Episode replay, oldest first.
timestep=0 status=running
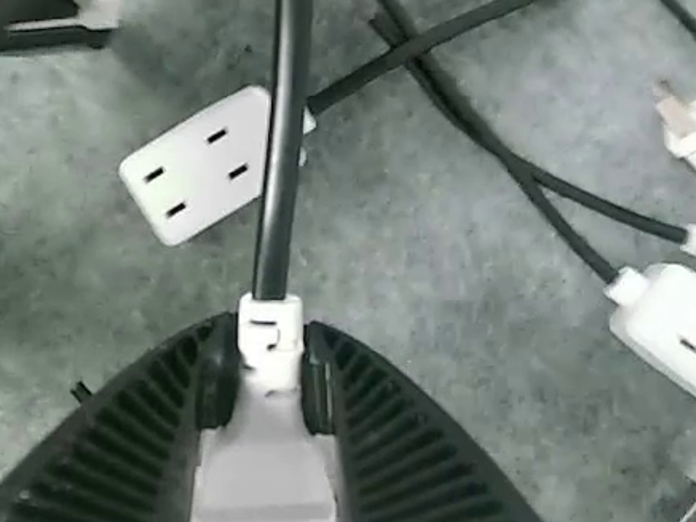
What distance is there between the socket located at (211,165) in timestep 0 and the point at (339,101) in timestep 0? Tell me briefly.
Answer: I'd say 5.1 cm.
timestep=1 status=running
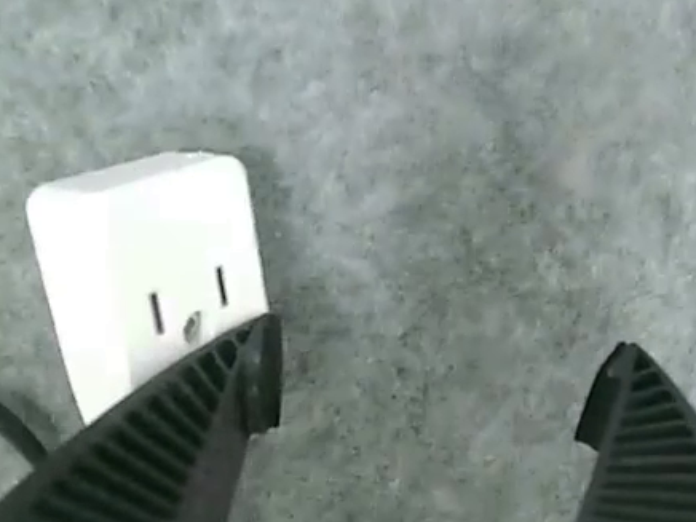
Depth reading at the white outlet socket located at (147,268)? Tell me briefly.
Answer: About 10.5 cm.
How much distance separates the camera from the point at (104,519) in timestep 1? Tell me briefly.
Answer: It's roughly 8.4 cm from the lens.
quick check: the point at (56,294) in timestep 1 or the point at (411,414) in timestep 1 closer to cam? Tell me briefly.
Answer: The point at (56,294) in timestep 1 is closer to the camera.
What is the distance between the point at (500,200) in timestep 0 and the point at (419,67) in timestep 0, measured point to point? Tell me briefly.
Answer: I'd say 5.1 cm.
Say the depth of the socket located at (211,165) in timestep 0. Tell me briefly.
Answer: The socket located at (211,165) in timestep 0 sits about 20.7 cm away.
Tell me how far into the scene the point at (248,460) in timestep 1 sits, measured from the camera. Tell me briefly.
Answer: That's 13.9 cm.
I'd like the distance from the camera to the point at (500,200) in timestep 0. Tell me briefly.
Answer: Maybe 24.1 cm.
